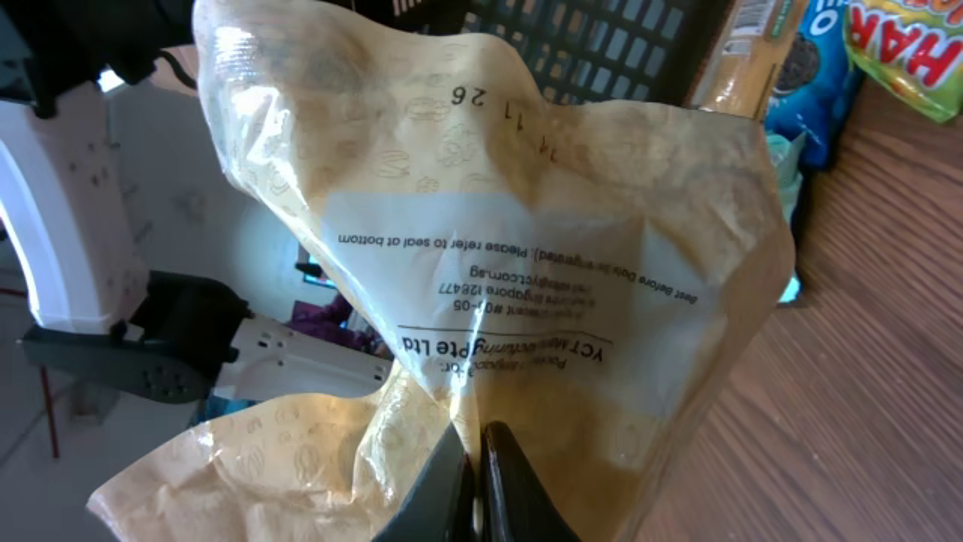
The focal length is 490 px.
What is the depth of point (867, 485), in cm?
25.4
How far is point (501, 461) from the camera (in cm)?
7.5
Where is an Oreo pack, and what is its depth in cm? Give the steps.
Location: (817, 83)
Edge pixels: (783, 67), (853, 95)
Size in the image = sqrt((853 - 783)^2 + (95 - 67)^2) = 75 px
Physical size: about 5.2 cm
Distance = focal length * physical size / size in the image = 490 * 5.2 / 75 = 34.0 cm
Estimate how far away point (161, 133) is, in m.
3.783
